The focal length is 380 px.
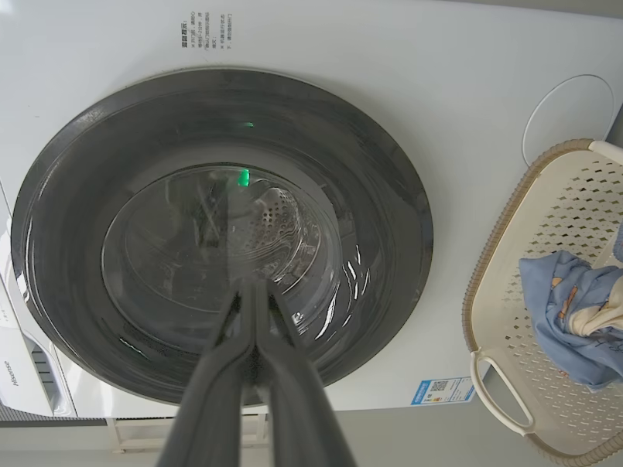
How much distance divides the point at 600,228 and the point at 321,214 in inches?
11.93

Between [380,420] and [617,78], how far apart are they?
0.97 m

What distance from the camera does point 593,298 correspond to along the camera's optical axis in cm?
38.8

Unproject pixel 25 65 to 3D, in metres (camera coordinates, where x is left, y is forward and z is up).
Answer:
(0.252, 0.299, 0.150)

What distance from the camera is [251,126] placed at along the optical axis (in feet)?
1.11

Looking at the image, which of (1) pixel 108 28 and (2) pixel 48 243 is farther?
(2) pixel 48 243

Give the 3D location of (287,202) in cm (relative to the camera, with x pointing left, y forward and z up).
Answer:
(2.9, 46.2, 3.6)

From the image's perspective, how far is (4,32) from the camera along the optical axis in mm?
283

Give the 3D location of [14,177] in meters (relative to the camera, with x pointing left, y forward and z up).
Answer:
(0.301, 0.346, 0.057)

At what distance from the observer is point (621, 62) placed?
42.2 cm

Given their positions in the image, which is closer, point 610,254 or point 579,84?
point 579,84

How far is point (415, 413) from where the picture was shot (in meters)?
0.92

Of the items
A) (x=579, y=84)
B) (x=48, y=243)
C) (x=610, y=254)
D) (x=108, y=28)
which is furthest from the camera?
(x=610, y=254)

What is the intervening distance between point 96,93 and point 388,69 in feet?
0.90

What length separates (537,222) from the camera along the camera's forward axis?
1.534ft

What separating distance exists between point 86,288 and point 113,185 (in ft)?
0.48

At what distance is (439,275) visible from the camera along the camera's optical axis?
52.3cm

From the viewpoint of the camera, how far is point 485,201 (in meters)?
0.48

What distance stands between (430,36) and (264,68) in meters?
0.15

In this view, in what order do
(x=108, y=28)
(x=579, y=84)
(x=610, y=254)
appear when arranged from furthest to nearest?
(x=610, y=254)
(x=579, y=84)
(x=108, y=28)

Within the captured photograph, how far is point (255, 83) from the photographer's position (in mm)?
318

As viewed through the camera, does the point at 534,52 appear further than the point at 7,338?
No

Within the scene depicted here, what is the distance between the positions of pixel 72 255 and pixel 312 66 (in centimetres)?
31.8
